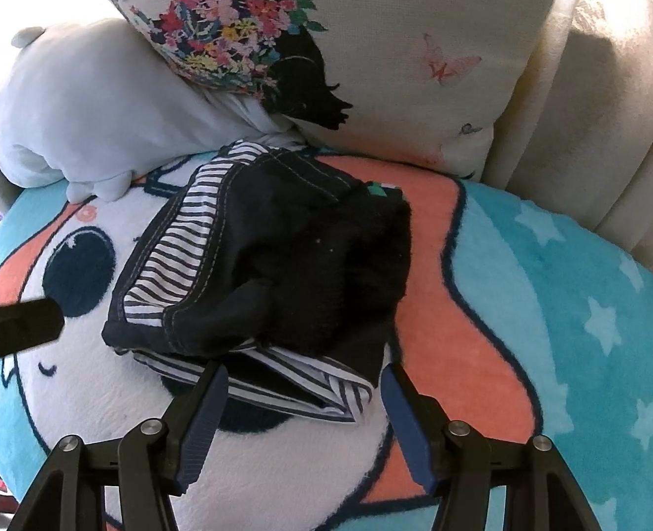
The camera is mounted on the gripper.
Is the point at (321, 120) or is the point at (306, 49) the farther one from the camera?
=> point at (321, 120)
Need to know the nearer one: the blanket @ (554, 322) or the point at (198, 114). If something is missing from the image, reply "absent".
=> blanket @ (554, 322)
